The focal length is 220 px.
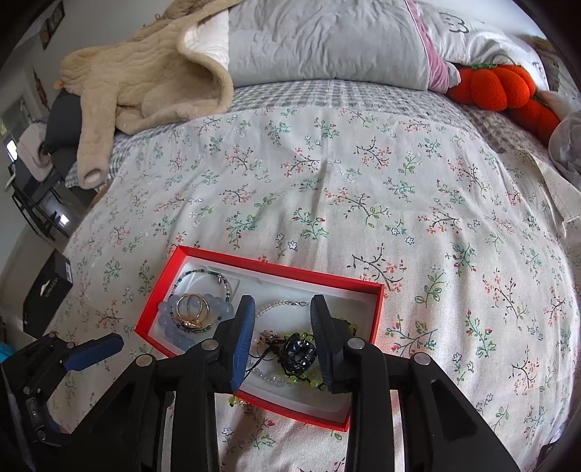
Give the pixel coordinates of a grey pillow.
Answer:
[327,40]

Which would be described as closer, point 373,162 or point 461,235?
point 461,235

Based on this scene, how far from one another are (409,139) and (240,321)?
1.149 feet

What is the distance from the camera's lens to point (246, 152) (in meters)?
0.365

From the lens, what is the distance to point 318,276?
0.146 m

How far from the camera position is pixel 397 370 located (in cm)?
6.4

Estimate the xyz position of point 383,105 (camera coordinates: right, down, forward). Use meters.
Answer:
(0.193, -0.270, 0.339)

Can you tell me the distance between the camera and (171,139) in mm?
421

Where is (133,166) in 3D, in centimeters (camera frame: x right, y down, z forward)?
(-41.3, -21.6, 48.2)

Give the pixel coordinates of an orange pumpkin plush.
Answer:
[498, 89]

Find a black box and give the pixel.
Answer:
[49, 294]

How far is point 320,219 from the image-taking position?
23.6 cm

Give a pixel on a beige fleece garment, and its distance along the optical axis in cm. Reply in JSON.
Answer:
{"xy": [145, 80], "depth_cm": 57.0}

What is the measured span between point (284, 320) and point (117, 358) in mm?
215

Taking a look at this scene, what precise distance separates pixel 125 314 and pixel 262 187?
0.847 feet

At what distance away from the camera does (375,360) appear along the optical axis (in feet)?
0.214

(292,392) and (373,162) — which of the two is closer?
(292,392)

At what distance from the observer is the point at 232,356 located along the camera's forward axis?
7.3cm

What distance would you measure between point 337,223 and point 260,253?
0.288ft

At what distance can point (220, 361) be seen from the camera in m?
0.072

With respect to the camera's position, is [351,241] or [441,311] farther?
[351,241]
